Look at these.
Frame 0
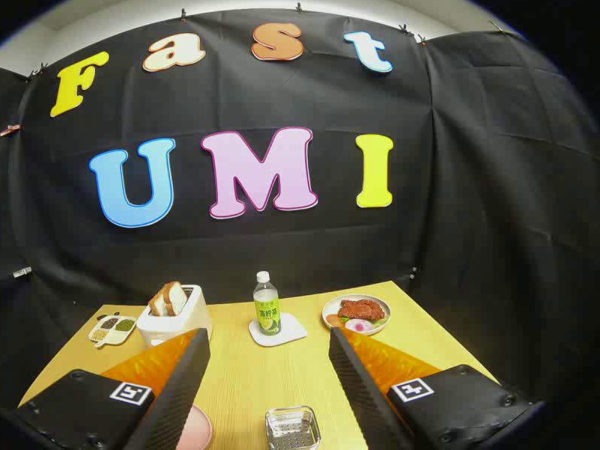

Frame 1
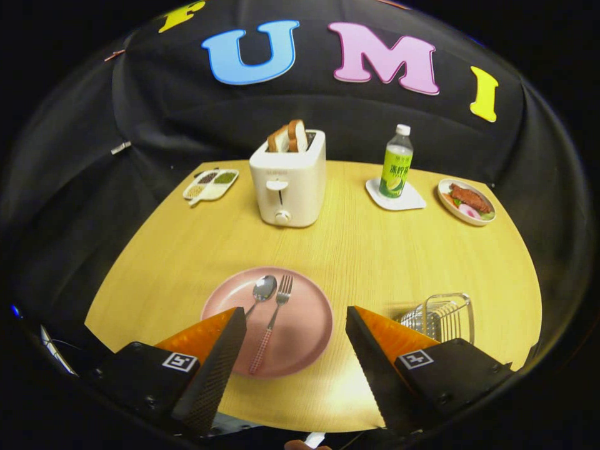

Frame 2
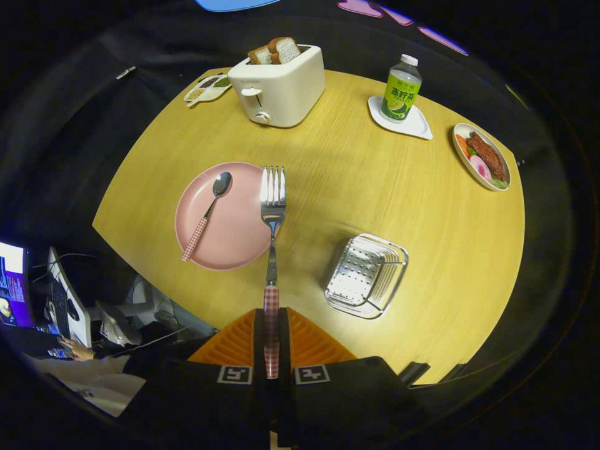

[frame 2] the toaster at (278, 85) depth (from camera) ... 10 inches
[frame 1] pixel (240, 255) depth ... 15 inches
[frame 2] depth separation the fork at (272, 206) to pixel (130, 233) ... 6 inches
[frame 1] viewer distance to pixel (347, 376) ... 8 inches
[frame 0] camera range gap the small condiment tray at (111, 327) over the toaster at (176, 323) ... 5 inches
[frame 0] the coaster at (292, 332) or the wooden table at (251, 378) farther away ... the coaster
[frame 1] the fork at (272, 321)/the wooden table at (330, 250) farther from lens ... the wooden table
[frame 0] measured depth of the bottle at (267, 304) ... 22 inches
